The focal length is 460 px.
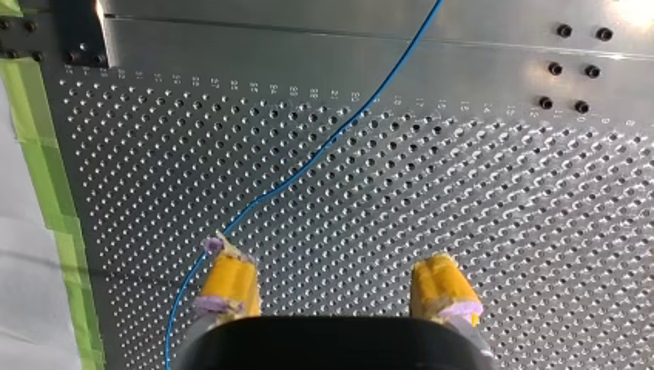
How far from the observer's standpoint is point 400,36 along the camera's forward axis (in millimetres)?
404

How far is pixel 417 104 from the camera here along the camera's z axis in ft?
1.405

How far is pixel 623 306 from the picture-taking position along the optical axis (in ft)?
1.595

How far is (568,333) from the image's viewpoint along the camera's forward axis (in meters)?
0.516

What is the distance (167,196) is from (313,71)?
231mm

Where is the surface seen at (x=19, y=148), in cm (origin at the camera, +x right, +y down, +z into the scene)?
(-36.1, -5.8, 54.3)

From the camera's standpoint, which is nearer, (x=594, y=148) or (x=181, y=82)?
(x=594, y=148)

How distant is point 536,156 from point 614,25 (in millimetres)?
121

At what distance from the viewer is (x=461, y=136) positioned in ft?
1.426

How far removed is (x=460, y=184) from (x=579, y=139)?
0.359ft

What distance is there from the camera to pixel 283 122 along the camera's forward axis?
46.5 centimetres

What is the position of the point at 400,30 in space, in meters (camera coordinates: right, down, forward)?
(0.062, -0.145, 0.401)

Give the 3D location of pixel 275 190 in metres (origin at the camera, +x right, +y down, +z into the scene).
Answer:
(-0.057, -0.008, 0.496)

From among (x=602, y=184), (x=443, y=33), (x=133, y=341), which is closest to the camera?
(x=443, y=33)

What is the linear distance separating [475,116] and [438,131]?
3.6cm

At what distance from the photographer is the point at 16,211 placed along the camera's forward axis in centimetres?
59.5

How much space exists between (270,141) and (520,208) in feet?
0.847

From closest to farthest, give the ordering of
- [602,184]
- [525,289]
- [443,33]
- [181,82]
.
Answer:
[443,33] → [602,184] → [181,82] → [525,289]

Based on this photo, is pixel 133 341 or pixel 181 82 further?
pixel 133 341

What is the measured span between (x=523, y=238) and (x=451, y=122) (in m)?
0.144

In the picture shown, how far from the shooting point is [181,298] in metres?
0.606

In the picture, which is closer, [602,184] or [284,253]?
[602,184]

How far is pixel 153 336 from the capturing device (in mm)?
653
